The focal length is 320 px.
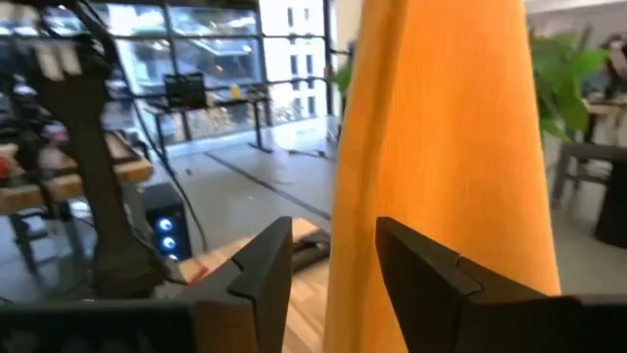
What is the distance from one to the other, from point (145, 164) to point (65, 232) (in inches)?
59.13

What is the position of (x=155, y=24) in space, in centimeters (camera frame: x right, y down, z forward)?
(-186.0, -180.7, 373.1)

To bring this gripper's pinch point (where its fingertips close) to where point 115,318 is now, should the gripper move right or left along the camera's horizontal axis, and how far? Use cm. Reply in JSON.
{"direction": "left", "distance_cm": 3.1}

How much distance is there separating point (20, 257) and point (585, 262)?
3814mm

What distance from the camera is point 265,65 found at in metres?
4.50

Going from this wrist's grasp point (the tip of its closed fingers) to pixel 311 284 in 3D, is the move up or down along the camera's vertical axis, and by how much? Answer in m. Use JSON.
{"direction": "down", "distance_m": 0.178}

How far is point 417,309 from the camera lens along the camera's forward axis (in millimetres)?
77

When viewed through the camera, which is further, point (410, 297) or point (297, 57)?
point (297, 57)

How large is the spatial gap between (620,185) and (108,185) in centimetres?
295.2

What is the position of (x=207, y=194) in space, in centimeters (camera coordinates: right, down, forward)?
(-107.4, 18.3, 324.6)

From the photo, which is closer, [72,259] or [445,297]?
[445,297]

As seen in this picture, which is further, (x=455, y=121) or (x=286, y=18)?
(x=286, y=18)

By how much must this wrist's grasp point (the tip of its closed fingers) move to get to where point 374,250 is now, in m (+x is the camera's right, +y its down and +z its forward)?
(0.011, 0.007, -0.001)

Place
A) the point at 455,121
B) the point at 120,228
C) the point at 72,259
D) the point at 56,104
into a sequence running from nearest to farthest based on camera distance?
the point at 455,121 < the point at 56,104 < the point at 120,228 < the point at 72,259

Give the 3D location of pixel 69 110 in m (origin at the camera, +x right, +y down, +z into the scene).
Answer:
(-0.275, -0.075, 0.355)

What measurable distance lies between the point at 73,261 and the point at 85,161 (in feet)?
7.39

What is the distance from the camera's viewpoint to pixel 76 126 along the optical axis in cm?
36.3

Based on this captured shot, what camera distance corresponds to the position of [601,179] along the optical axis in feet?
8.58

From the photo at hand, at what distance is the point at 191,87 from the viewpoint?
3794 mm

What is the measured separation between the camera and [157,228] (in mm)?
1793

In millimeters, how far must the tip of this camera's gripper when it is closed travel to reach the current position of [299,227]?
648

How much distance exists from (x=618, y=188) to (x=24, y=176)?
337.3 centimetres

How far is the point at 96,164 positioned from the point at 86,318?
42.5 centimetres

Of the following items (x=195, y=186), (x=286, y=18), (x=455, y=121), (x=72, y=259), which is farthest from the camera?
(x=286, y=18)

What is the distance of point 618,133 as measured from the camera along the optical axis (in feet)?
7.66

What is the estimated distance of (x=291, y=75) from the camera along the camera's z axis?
15.455ft

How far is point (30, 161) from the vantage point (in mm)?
1230
